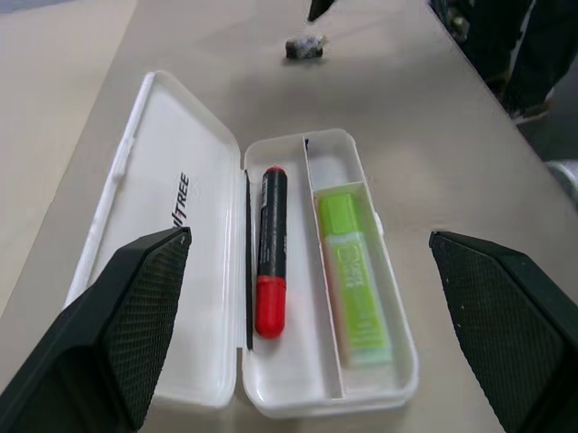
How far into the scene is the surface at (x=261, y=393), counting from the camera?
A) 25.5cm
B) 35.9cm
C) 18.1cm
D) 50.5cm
C) 18.1cm

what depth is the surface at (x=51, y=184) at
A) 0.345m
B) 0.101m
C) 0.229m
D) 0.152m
A) 0.345m

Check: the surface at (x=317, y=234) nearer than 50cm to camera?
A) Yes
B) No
A) Yes

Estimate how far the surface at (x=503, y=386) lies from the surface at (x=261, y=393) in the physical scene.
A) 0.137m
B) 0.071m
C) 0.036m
A) 0.137m

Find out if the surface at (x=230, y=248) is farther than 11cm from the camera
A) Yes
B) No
A) Yes

